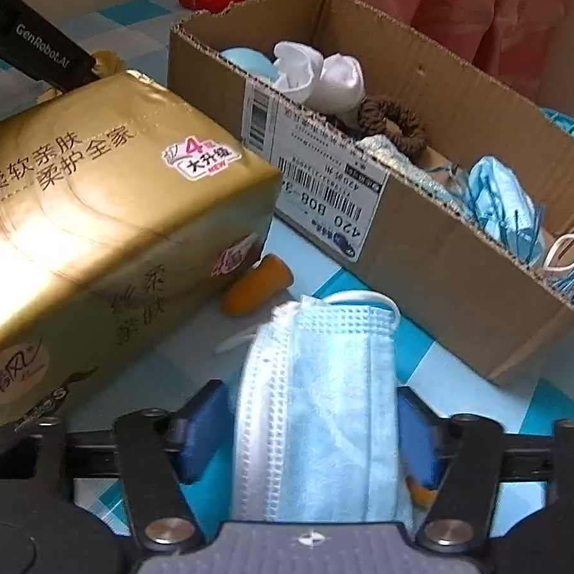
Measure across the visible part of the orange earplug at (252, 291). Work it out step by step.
True span: about 3.1 cm
Opposite edges: (228, 314), (285, 263)
Apparent span = sqrt((285 - 228)^2 + (314 - 263)^2) = 76 px
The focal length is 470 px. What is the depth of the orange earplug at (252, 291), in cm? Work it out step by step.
Distance from the camera = focal length * true span / apparent span = 470 * 3.1 / 76 = 19.2 cm
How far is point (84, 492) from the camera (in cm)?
13.4
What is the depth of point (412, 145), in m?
0.27
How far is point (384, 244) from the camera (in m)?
0.20
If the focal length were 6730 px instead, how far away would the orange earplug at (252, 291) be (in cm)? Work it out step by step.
Distance from the camera = focal length * true span / apparent span = 6730 * 3.1 / 76 = 274.5 cm
